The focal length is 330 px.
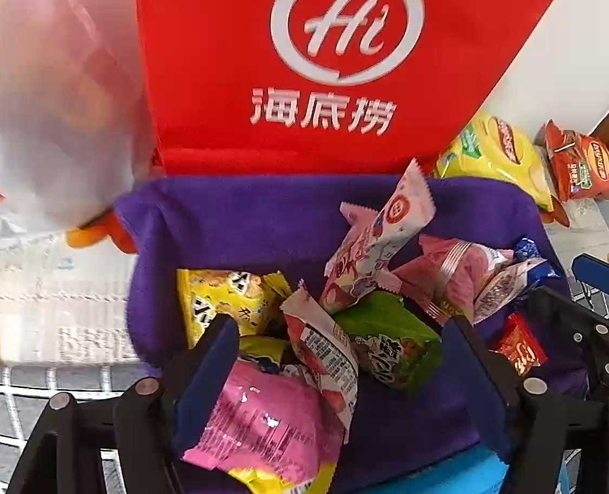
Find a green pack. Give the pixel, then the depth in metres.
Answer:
[395, 348], 0.177 metres

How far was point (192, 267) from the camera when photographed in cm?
22.1

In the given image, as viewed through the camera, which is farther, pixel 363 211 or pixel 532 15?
pixel 363 211

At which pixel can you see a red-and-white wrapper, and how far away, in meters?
(324, 348), 0.159 meters

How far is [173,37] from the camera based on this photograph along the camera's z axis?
0.14m

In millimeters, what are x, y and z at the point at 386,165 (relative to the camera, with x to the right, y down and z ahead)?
(64, -64, 250)

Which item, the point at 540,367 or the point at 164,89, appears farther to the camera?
the point at 540,367

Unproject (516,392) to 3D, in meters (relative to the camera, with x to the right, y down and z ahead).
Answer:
(0.052, 0.038, 0.065)

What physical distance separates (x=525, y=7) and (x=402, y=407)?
0.27 meters

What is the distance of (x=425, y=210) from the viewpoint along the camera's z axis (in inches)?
5.34

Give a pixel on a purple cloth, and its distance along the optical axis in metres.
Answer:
(260, 225), 0.244 metres

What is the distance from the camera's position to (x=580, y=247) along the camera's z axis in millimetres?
324

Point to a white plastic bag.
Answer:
[22, 74]

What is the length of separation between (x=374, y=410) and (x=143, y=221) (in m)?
0.20

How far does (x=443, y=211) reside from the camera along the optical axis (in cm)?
28.0

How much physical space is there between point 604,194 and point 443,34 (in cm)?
46.7

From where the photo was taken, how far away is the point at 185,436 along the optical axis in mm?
69

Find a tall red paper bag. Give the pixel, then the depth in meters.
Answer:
(346,20), 0.145 meters

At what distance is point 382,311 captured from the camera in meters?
0.19

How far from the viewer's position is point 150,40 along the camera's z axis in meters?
0.14

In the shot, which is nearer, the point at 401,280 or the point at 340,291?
the point at 340,291

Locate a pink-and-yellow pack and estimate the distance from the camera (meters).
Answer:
[266,429], 0.133 meters

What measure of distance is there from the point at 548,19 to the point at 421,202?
13.14 inches
